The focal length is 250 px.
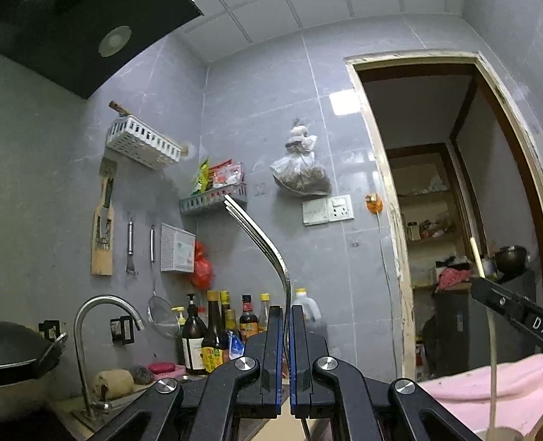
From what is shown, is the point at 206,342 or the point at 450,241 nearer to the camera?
the point at 206,342

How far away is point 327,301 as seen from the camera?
76.7 centimetres

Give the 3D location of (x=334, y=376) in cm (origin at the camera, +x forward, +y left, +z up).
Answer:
(6.6, -2.0, -4.8)

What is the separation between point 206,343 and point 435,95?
6.558 ft

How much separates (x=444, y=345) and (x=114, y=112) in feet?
6.332

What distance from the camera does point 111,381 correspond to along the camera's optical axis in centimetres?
41.1

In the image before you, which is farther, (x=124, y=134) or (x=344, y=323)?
(x=344, y=323)

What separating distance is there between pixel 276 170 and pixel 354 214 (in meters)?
0.296

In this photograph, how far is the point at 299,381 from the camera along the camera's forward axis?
2.73 inches

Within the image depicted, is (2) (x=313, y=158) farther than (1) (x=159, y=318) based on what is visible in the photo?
Yes

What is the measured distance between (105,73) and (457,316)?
1705 millimetres

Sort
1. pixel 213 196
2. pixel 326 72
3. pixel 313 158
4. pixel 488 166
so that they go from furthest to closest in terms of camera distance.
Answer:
1. pixel 488 166
2. pixel 326 72
3. pixel 213 196
4. pixel 313 158

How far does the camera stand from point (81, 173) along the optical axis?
546 millimetres

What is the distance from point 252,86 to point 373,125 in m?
0.614

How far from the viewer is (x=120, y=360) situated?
0.531m

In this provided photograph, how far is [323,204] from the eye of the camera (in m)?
0.843

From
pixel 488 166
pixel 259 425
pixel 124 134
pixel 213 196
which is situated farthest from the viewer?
pixel 488 166

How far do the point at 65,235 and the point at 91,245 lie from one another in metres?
0.087

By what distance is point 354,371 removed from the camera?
6.7 cm

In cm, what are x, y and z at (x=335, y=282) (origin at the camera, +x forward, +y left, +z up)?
(77.3, -20.6, -19.8)

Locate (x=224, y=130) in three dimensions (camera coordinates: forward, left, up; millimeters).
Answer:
(1108, 218, 419)

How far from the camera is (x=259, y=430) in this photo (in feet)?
1.051

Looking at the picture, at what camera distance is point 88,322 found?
0.481 m
